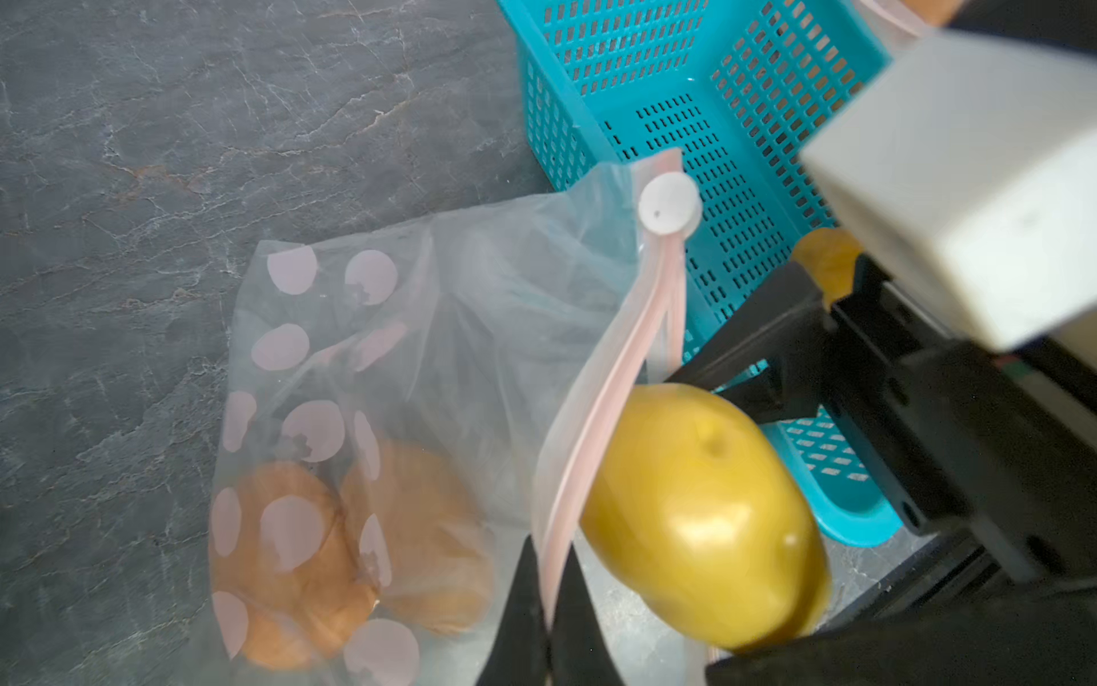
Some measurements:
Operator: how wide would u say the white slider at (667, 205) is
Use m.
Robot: about 0.017 m
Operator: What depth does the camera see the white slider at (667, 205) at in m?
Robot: about 0.101 m
